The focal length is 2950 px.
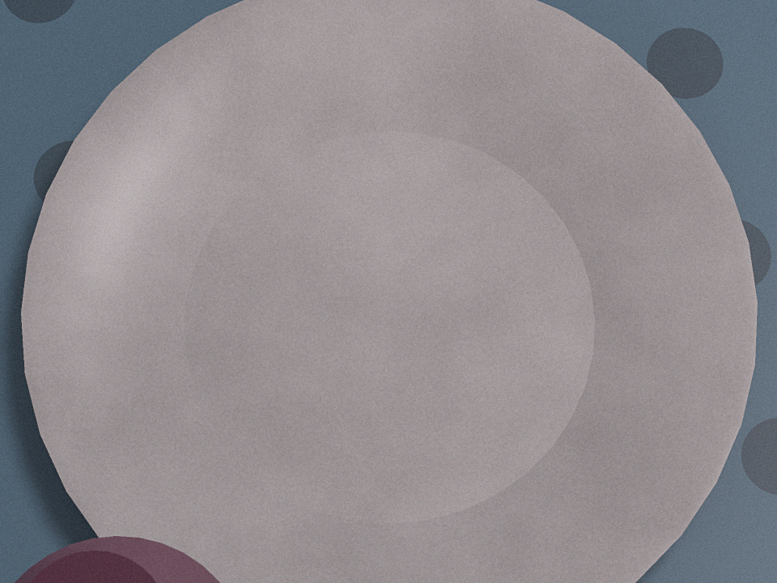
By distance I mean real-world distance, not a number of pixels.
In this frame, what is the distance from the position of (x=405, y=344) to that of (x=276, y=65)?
8.0 centimetres

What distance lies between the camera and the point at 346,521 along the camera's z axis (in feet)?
2.377

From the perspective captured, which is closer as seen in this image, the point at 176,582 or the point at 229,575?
the point at 176,582

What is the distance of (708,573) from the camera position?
2.375ft

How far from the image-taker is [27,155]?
0.759 m

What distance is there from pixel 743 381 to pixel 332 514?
10.6 centimetres

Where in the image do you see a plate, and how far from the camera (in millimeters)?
(391, 300), 742 millimeters

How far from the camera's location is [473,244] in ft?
2.450

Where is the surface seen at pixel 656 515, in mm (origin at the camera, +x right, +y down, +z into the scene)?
(65, 54, 713)

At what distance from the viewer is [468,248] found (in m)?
0.746

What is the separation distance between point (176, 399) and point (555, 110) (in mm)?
121

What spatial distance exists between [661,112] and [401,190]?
0.226ft

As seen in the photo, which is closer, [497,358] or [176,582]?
[176,582]

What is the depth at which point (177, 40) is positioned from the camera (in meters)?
0.751

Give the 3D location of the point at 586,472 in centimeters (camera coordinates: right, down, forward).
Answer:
(4.9, 4.4, 72.3)

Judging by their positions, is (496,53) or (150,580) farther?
(496,53)

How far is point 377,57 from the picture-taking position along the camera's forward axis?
0.755 metres

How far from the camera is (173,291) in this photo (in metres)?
0.742
